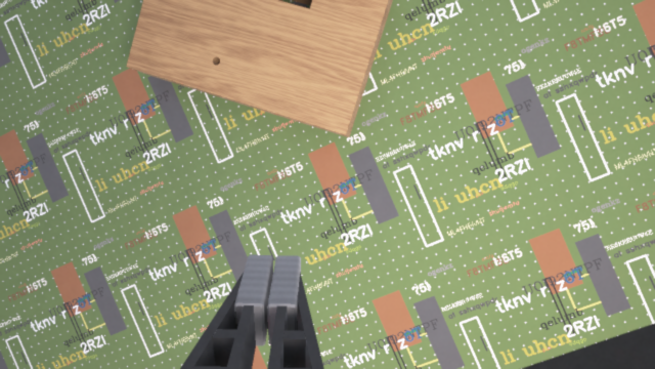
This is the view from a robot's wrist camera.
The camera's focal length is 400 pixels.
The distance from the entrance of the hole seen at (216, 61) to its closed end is 1.1 cm.
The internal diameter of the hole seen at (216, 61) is 0.7 cm.
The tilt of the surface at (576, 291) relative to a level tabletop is 0 degrees.
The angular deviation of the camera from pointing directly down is 8 degrees.
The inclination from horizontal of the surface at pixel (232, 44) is 0 degrees.
